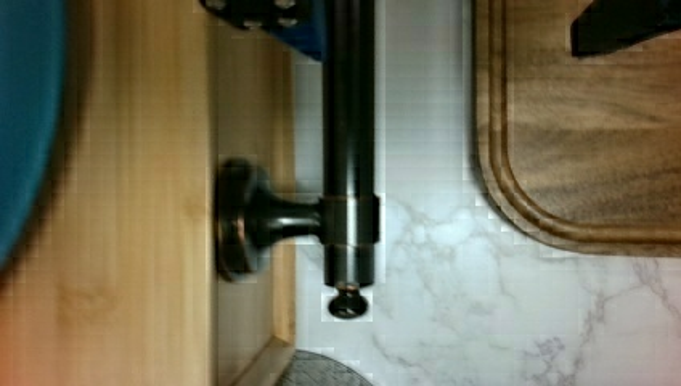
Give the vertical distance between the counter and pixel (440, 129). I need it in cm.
0.0

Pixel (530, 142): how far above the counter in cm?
1.6

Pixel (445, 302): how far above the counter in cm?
0.0

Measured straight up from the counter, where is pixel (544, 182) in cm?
1.6

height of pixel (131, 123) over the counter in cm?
12.8

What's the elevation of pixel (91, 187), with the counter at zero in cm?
12.8

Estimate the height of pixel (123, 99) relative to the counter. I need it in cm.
12.8

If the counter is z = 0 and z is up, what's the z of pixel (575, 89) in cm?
1.5

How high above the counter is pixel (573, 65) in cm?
1.5

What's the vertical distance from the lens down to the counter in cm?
27.9

